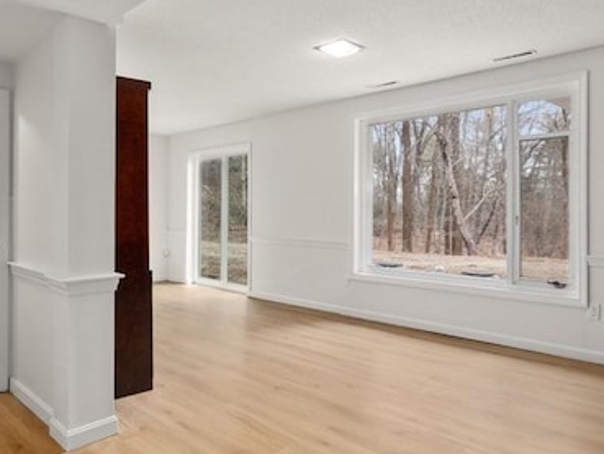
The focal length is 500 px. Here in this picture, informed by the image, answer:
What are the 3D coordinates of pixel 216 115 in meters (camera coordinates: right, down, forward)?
(-1.12, -1.47, 6.51)

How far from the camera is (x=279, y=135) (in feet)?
20.9

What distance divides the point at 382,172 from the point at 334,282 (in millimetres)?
1353

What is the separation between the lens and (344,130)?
5.61 m

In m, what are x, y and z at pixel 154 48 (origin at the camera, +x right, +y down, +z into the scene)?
(-1.14, -1.38, 3.78)

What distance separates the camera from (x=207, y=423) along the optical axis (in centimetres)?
283

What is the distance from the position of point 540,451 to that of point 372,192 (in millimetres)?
3389

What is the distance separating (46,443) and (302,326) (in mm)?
2834

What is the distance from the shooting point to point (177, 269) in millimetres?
8193

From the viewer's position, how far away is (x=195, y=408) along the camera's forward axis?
9.92 feet

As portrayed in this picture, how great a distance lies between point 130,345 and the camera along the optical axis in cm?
324

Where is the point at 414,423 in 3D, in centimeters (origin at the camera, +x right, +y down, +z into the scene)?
(63, 109, 286)

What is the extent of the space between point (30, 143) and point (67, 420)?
1.59m

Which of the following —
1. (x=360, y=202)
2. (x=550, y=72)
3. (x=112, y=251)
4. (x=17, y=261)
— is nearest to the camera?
(x=112, y=251)

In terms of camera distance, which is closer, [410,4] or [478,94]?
[410,4]

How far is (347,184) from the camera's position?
5.58 metres

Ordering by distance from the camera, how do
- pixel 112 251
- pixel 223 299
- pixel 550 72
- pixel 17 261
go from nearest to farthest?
pixel 112 251, pixel 17 261, pixel 550 72, pixel 223 299

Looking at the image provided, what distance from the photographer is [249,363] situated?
12.9ft

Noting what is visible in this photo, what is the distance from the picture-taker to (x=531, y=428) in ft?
9.17

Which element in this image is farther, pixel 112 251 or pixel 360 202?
pixel 360 202

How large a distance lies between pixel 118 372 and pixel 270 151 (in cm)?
388

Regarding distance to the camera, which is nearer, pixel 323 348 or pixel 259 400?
pixel 259 400

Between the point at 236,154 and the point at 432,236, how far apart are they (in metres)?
3.36
